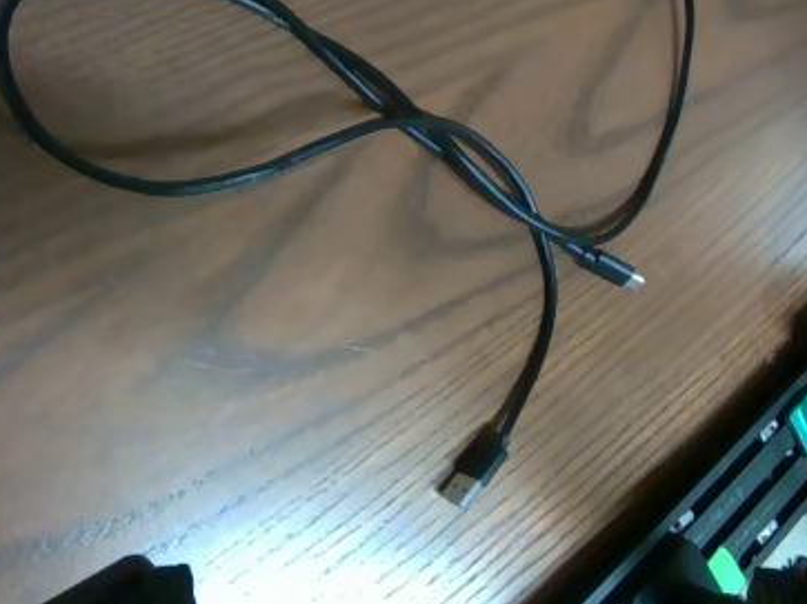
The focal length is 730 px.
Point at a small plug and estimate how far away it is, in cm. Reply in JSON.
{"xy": [481, 456], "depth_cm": 30.4}
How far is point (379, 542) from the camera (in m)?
0.284
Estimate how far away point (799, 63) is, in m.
0.414
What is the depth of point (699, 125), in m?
0.375
